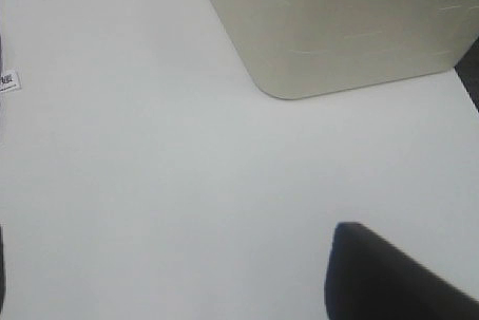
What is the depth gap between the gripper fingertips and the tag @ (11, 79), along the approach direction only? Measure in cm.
About 35.8cm along the axis.

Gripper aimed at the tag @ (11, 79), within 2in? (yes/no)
No.

